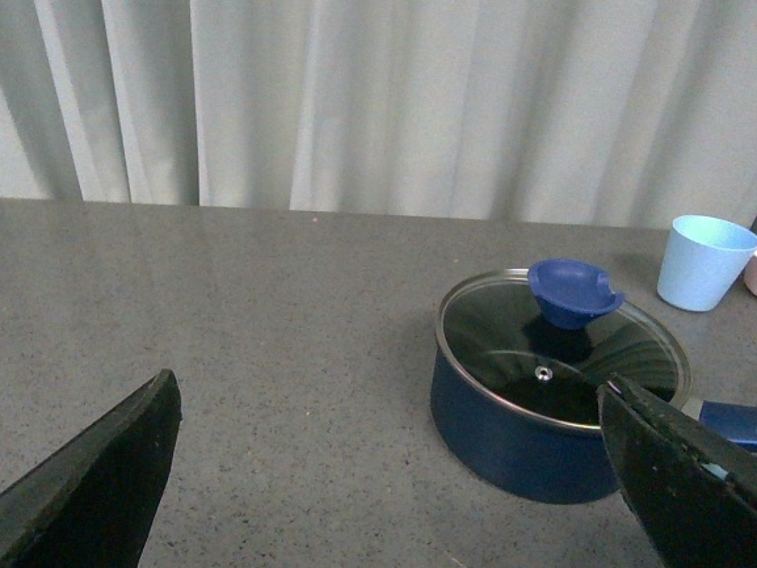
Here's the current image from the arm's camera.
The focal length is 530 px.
To line the gripper up with the pot at column 534, row 437, it should move 10.9 centimeters right and 16.5 centimeters down.
In the gripper's forward direction, the gap from the tips to the pot at column 534, row 437 measures 14.5 centimeters.
